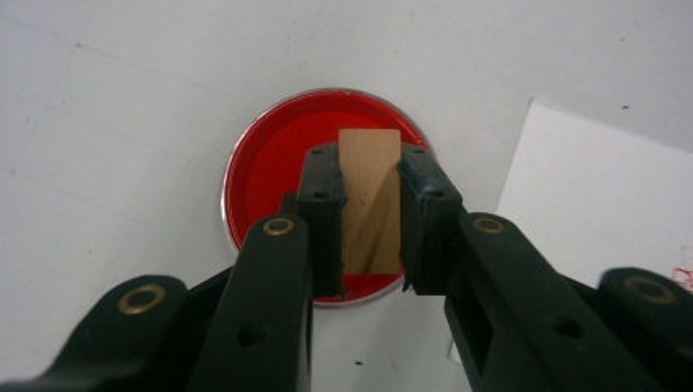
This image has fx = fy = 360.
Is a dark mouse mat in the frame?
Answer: no
